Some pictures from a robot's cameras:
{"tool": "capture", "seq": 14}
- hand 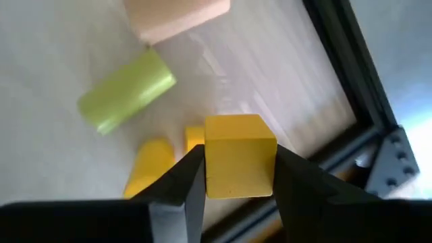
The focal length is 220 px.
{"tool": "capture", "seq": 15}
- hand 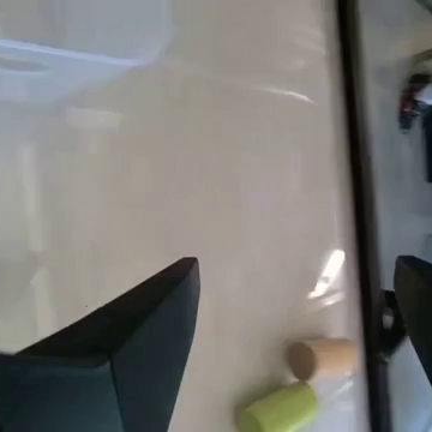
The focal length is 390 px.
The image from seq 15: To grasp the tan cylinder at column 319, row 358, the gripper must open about 3 centimetres.
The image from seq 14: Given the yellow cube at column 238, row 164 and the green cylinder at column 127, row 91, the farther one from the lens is the green cylinder.
